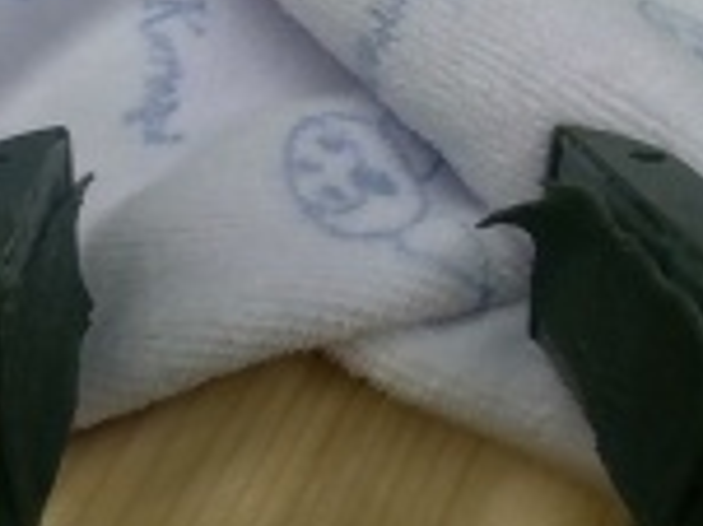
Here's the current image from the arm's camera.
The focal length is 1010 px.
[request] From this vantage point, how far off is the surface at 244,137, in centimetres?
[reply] The surface at 244,137 sits about 13.0 cm away.
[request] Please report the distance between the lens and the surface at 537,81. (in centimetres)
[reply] 12.4 cm from the camera.
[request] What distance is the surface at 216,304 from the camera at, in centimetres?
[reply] The surface at 216,304 sits about 11.6 cm away.
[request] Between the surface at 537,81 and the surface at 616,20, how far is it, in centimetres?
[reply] It comes to 1.6 cm.
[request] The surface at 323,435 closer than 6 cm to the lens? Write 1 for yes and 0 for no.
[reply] 0
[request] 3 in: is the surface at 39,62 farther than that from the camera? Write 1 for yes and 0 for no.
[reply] 1
